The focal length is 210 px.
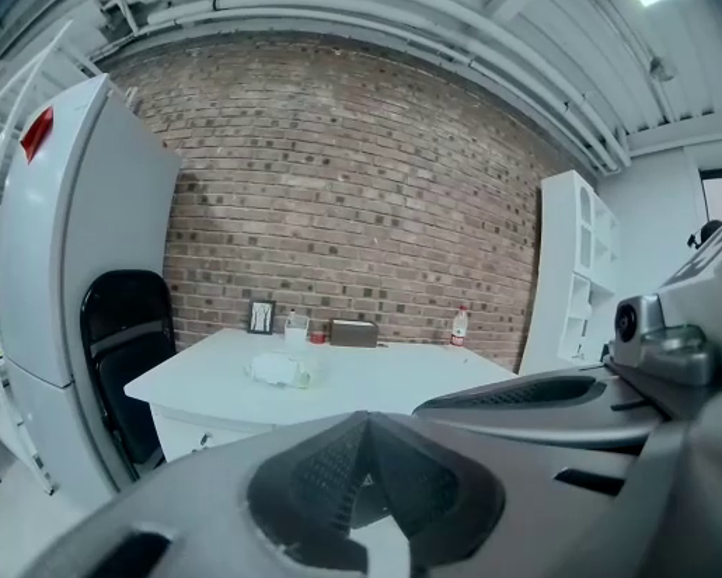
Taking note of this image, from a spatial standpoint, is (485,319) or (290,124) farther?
(485,319)

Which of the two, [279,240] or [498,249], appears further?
[498,249]

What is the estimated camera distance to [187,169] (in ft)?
2.62

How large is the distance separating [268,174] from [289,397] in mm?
936

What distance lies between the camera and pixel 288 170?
2.953ft

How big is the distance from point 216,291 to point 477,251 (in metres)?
1.36

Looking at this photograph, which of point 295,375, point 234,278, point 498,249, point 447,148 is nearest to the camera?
point 295,375

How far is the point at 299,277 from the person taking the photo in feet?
3.07

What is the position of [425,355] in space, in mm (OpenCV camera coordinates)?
(277, 284, 855)

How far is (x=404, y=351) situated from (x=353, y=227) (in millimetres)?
604

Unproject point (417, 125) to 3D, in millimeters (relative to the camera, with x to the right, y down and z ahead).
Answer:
(303, -916, 1013)

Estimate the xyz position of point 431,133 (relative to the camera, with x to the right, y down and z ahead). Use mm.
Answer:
(386, -882, 1031)

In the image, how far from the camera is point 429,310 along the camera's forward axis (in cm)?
106.5

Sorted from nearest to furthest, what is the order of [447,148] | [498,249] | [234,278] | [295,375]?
1. [295,375]
2. [234,278]
3. [447,148]
4. [498,249]

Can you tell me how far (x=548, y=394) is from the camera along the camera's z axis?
0.08 metres

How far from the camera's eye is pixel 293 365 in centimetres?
47.5

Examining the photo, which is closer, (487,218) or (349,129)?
(349,129)

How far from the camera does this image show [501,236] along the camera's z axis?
1144 millimetres

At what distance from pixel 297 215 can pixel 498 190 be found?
3.904 feet

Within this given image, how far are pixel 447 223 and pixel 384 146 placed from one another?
0.52 metres

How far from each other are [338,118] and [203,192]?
29.27 inches

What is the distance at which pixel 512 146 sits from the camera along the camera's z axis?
1.16 meters

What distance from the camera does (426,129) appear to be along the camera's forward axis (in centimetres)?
102.5
